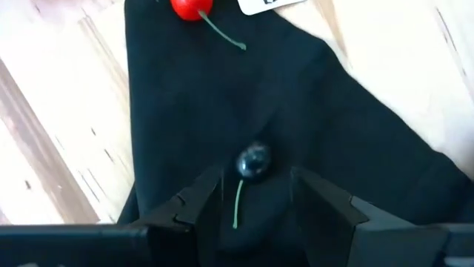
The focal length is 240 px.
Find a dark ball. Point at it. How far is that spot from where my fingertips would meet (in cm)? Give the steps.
Where the fingertips would meet: pixel (260, 178), depth ≈ 11.0 cm
Dark ball: pixel (254, 159), depth ≈ 13.5 cm
Forward = object depth - fingertip depth = 13.5 - 11.0 = 2.5 cm
Right of the fingertips ≈ -0.1 cm
Down from the fingertips ≈ -0.6 cm
Total distance = sqrt(forward^2 + right^2 + down^2) = sqrt(2.5^2 + (-0.1)^2 + (-0.6)^2) = 2.6 cm
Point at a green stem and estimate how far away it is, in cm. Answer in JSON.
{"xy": [241, 44], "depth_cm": 14.8}
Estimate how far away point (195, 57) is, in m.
0.142
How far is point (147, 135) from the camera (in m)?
0.134
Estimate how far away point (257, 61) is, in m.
0.147
